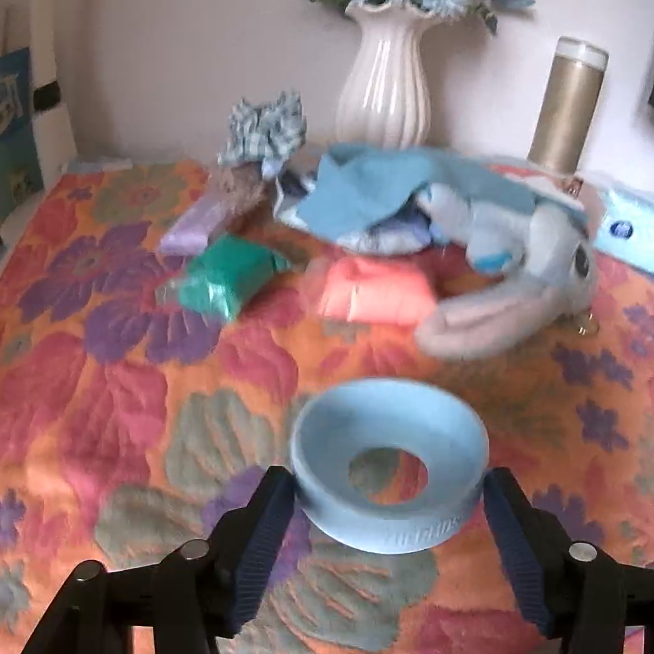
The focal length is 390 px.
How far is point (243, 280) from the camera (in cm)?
17.7
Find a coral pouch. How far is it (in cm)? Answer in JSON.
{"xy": [373, 289], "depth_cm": 18.5}
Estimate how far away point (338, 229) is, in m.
0.178
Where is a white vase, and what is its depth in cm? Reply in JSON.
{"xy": [385, 92], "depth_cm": 27.1}
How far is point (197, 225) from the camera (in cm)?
21.1
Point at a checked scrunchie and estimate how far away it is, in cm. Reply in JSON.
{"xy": [265, 131], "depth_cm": 16.4}
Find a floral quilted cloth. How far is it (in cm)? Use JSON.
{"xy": [70, 355], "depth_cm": 15.9}
